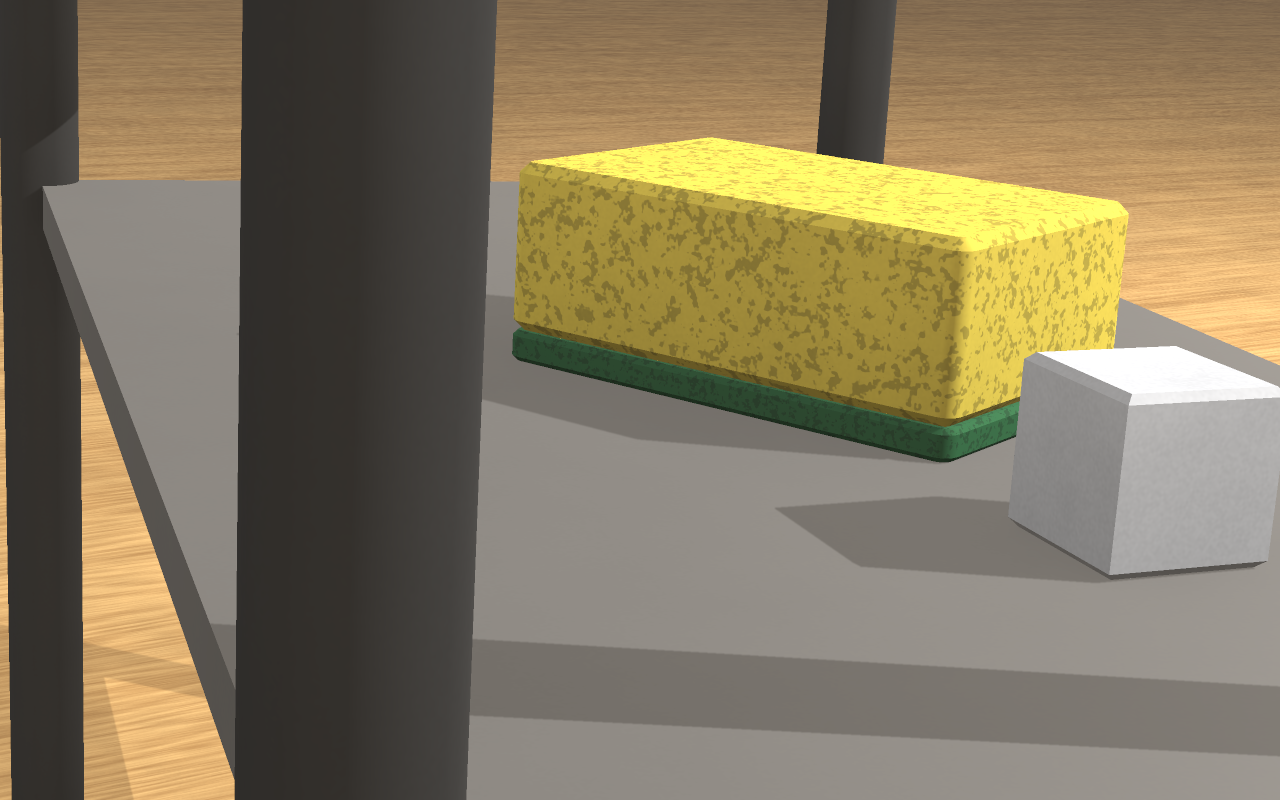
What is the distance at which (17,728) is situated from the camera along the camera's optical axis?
628 mm

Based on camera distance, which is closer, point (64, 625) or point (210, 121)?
point (64, 625)

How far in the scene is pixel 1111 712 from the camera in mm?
273

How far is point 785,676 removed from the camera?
278 mm

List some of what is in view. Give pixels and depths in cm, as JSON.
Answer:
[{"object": "sponge", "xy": [811, 287], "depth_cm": 38.5}]

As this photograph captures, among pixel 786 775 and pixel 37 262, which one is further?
pixel 37 262

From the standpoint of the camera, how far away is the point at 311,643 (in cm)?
18.2

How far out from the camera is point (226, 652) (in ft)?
0.904

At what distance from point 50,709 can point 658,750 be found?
1.344 ft

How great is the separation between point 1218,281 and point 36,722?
3.926 feet

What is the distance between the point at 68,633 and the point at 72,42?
16.4cm

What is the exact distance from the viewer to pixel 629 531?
1.086ft

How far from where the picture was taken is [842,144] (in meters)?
0.658

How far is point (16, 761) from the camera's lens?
24.85 inches

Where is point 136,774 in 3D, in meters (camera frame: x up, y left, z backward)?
(-0.121, 0.163, -0.720)

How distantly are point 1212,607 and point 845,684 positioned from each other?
6.6cm

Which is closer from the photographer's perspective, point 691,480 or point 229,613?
point 229,613

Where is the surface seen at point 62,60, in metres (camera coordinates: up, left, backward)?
(0.089, 0.151, -0.582)
